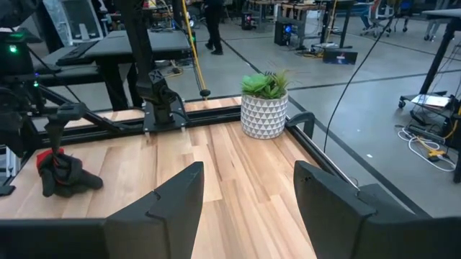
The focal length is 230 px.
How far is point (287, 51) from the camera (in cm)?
499.6
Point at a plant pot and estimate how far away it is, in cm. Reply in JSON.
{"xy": [263, 111], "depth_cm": 62.7}
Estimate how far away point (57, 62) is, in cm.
110.3
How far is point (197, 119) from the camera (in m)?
0.753
